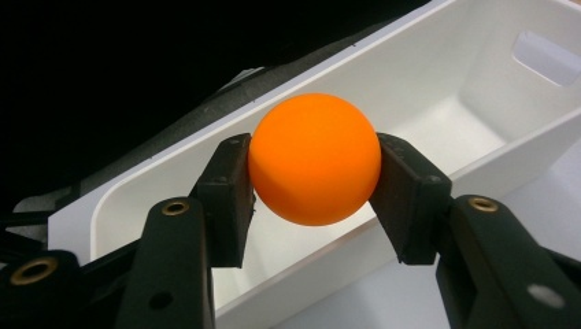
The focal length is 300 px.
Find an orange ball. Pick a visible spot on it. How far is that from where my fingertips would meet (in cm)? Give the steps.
Where the fingertips would meet: at (313, 181), depth ≈ 11.2 cm
Orange ball: at (315, 152), depth ≈ 8.6 cm
Ahead = object depth − fingertip depth = 8.6 − 11.2 = -2.6 cm
Right of the fingertips ≈ -0.1 cm
Down from the fingertips ≈ -1.0 cm
Total distance = √(ahead² + right² + down²) = √((-2.6)² + (-0.1)² + (-1.0)²) = 2.8 cm
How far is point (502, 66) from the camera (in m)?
0.203
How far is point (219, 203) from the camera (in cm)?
7.6
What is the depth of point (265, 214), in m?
0.254
